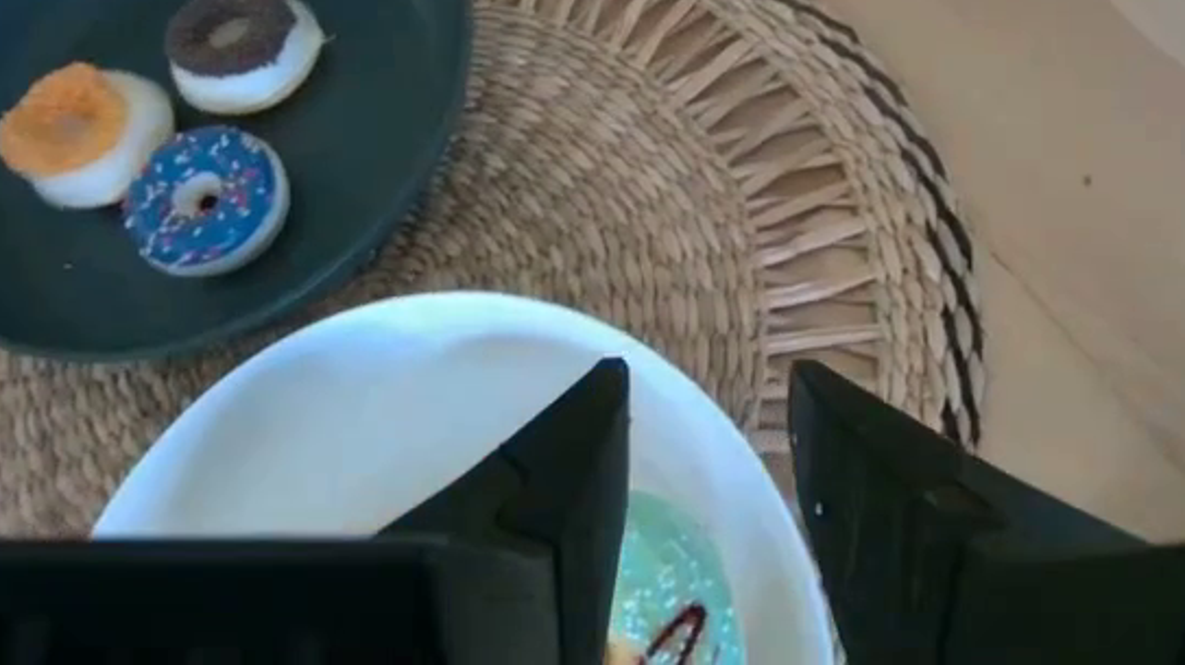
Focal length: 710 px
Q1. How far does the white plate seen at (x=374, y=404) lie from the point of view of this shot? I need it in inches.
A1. 8.1 inches.

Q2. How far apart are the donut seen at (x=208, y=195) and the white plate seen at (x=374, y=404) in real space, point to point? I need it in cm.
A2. 9.0 centimeters.

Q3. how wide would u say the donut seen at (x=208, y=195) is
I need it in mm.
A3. 50 millimeters.

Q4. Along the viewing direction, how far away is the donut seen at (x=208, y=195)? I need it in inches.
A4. 8.8 inches.

